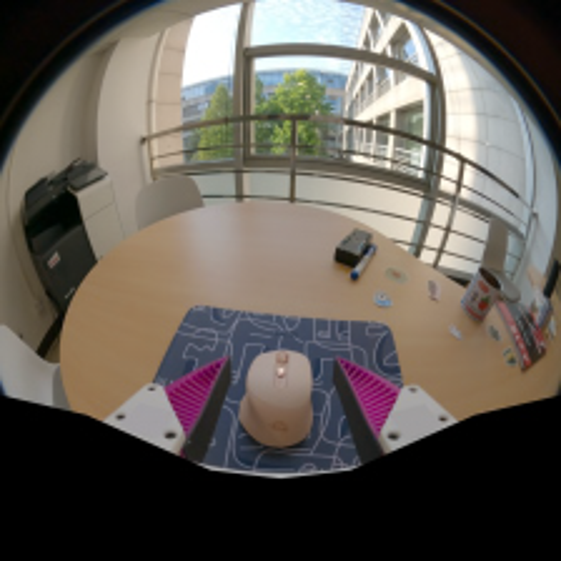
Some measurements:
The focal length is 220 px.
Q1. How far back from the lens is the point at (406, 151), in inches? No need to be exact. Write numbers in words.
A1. Forty-eight inches

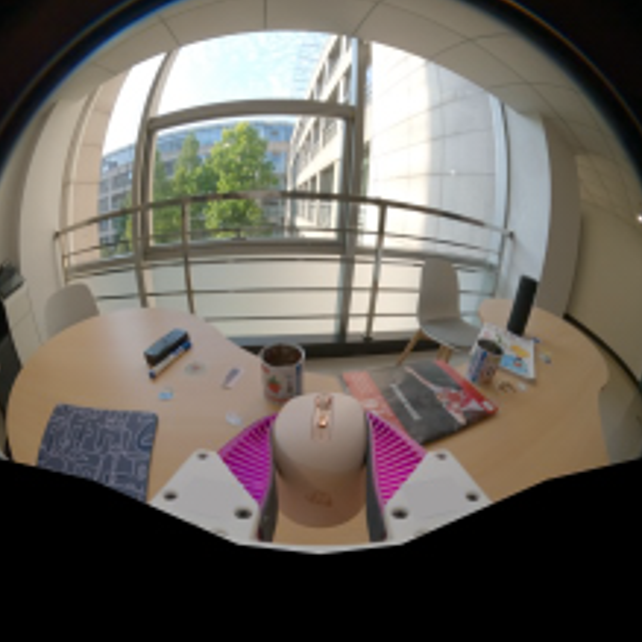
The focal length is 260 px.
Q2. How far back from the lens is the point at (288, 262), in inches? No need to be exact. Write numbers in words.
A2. Sixty-eight inches

